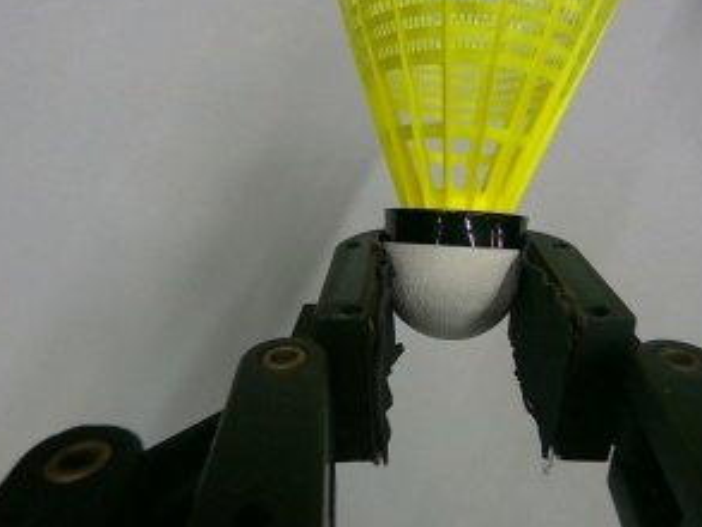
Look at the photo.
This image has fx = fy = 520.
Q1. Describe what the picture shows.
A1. A black two-jawed gripper holds a yellow shuttlecock by its white, rounded base against a plain grey background.

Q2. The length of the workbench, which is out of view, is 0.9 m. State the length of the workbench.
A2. The workbench is 0.9 m long.

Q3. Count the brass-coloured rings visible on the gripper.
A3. There are three brass-coloured rings visible.

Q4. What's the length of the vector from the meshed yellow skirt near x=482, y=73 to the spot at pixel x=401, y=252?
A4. 3.4 cm.

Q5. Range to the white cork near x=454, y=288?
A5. 9.4 cm.

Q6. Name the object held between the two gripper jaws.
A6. A yellow shuttlecock

